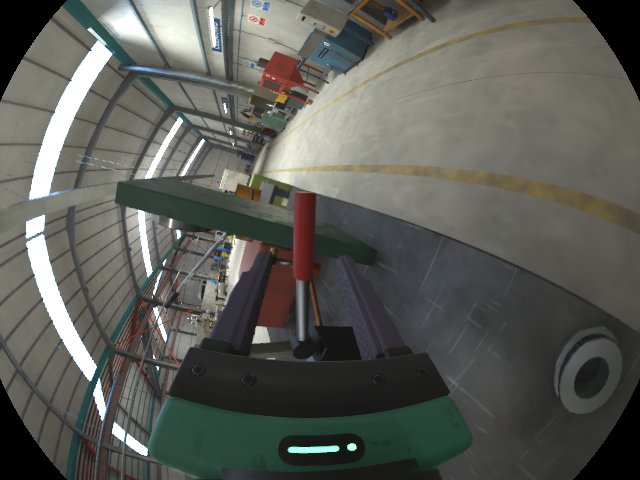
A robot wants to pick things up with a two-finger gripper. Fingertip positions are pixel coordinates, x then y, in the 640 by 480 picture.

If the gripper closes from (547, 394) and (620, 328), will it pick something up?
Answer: Yes

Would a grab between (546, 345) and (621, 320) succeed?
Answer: No

